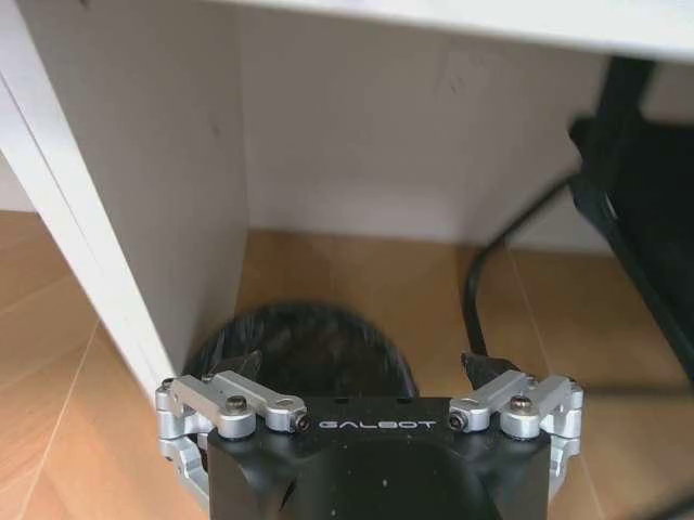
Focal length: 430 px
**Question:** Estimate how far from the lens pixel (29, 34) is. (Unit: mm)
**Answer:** 165 millimetres.

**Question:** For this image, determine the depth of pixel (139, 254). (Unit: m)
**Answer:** 0.293 metres.

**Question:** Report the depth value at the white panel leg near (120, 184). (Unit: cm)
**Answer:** 25.5 centimetres.

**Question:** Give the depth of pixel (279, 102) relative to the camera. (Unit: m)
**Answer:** 0.677 metres.

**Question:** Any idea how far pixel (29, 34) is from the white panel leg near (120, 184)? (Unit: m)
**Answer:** 0.100 metres.

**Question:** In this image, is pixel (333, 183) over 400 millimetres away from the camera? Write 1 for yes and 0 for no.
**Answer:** 1

